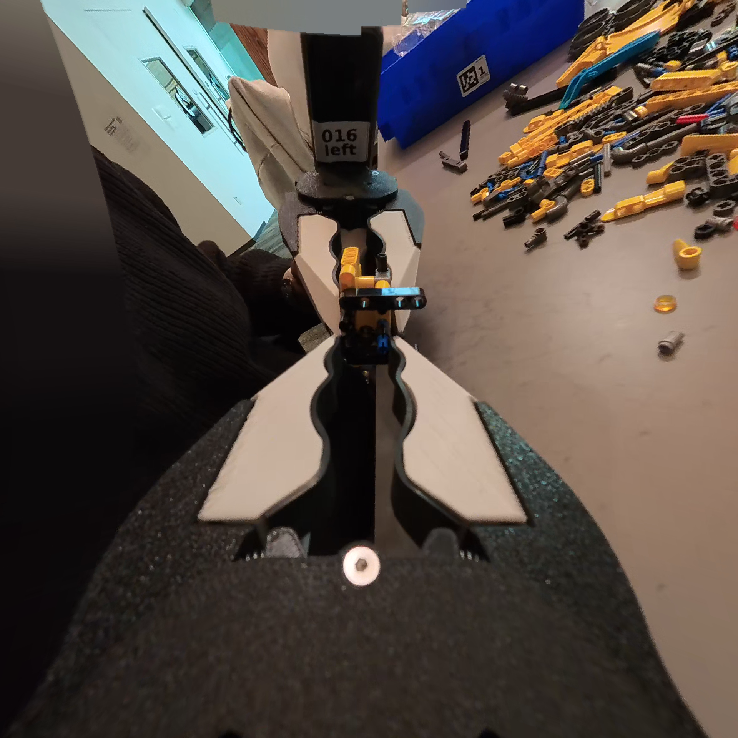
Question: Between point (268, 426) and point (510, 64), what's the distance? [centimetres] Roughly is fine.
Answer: 60cm or so.

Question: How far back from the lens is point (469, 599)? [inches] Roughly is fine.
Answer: Close to 2in.

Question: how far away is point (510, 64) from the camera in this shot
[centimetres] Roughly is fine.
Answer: I'd say 43cm.

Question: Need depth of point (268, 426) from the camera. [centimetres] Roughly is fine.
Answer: I'd estimate 9cm.

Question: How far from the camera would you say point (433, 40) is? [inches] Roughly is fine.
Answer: Around 16in.

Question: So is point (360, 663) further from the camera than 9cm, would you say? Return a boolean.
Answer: False

